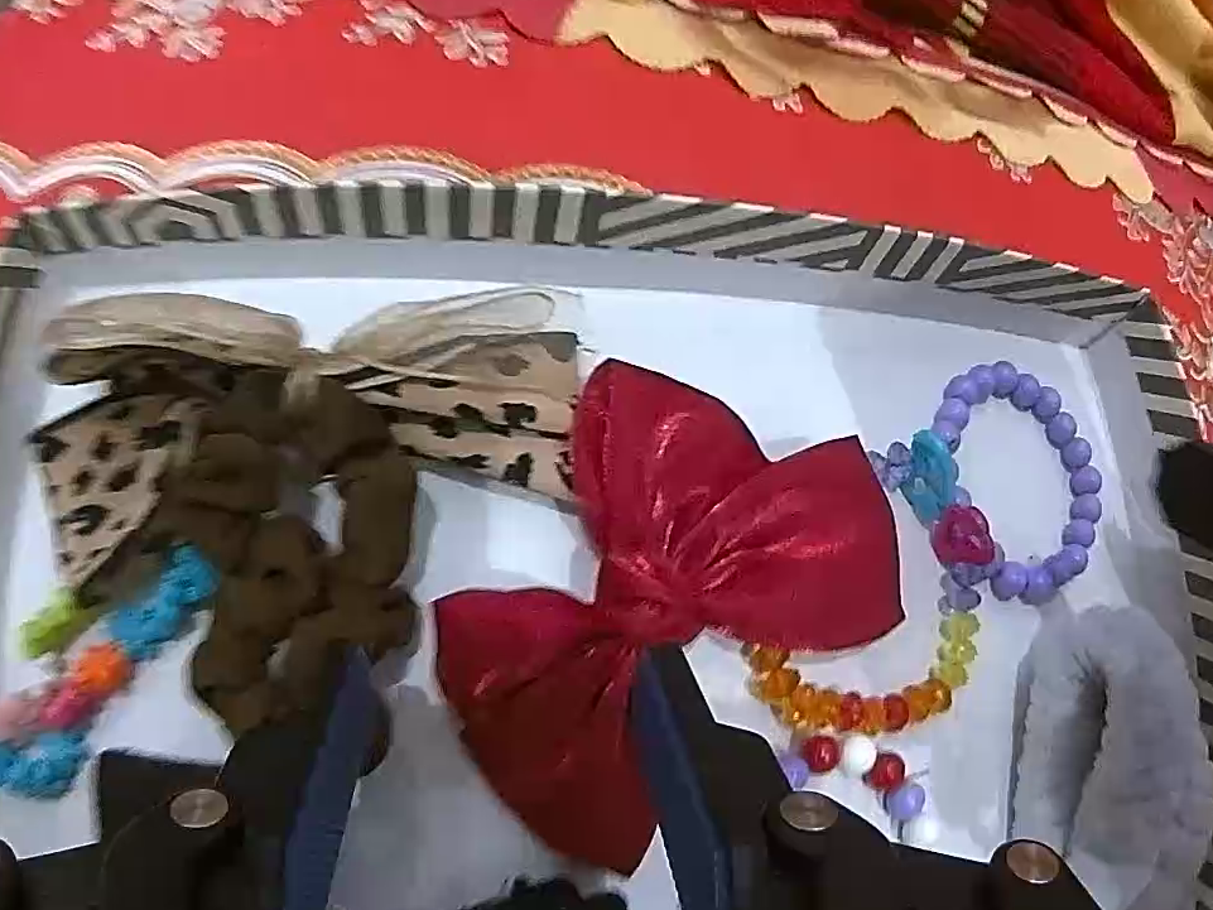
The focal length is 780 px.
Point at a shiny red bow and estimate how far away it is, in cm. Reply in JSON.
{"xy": [711, 540], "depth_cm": 15.5}
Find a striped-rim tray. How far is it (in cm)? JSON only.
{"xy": [458, 212], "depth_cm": 17.2}
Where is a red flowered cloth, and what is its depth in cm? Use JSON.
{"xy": [383, 86], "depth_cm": 22.7}
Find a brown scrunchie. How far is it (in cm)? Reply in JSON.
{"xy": [307, 566], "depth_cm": 14.7}
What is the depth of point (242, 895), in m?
0.07
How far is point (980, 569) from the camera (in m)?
0.17
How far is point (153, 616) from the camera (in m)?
0.16
